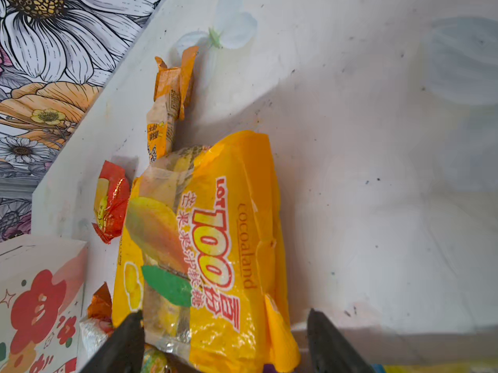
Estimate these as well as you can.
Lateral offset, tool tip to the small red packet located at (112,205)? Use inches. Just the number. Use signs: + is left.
5.4
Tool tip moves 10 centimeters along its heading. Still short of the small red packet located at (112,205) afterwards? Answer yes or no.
yes
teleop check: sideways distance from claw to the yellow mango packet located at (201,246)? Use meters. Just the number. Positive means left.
0.011
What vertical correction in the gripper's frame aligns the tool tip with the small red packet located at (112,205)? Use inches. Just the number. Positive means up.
-3.7
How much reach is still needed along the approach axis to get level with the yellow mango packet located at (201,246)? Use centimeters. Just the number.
6.0
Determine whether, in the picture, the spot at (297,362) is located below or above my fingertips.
below
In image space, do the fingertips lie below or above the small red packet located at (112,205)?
below
